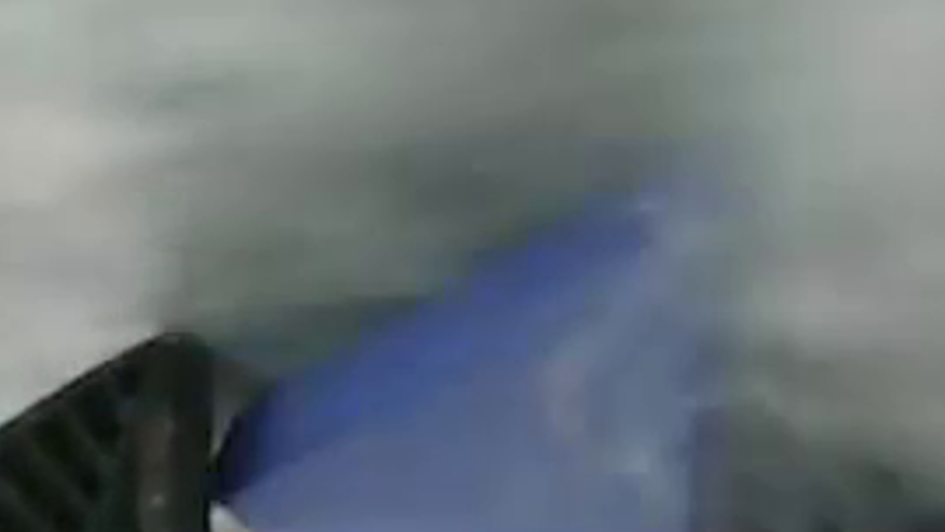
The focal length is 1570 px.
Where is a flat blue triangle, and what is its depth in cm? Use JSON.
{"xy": [533, 523], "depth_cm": 11.3}
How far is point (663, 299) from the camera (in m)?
0.099
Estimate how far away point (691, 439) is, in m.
0.107
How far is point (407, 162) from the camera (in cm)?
9.7
